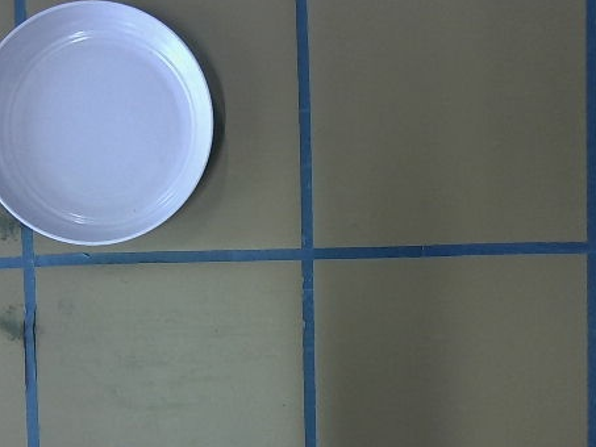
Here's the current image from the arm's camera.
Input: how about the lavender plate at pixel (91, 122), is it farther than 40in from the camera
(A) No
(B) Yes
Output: (A) No
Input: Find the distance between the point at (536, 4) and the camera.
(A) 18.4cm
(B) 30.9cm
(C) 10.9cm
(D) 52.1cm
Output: (D) 52.1cm
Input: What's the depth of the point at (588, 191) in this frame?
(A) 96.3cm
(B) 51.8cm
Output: (B) 51.8cm
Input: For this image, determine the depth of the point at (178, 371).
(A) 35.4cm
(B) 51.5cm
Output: (B) 51.5cm
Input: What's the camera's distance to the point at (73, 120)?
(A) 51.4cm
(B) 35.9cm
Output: (A) 51.4cm
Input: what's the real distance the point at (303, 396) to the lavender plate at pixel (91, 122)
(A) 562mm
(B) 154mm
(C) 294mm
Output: (C) 294mm
